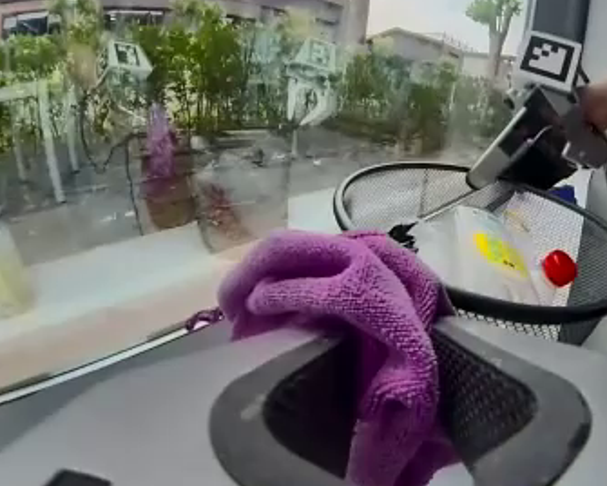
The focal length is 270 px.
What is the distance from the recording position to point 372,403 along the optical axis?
0.287 ft

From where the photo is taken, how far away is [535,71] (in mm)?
160

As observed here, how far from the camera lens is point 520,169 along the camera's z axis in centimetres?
21.6

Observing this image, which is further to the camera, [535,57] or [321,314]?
[535,57]

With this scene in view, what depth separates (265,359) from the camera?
0.08 m

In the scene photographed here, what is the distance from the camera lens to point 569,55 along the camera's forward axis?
5.27 inches

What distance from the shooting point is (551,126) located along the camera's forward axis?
0.17 metres

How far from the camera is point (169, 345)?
33.0 centimetres

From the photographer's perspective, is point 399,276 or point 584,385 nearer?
point 584,385

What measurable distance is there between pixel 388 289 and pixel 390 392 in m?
0.03

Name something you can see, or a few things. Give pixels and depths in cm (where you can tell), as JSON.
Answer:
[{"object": "black mesh trash bin", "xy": [604, 269]}, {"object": "purple cloth", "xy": [350, 307], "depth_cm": 8.3}]

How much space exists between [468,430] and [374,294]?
57mm

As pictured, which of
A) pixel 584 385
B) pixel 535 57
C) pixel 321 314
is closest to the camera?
pixel 584 385

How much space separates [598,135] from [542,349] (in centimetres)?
26.4

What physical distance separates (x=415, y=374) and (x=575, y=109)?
271 millimetres

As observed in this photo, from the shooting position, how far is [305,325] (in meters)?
0.09

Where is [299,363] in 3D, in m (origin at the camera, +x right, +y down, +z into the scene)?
(-0.002, 0.033, 0.076)

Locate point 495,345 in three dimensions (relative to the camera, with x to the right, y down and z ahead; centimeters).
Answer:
(5.3, 3.3, 6.7)
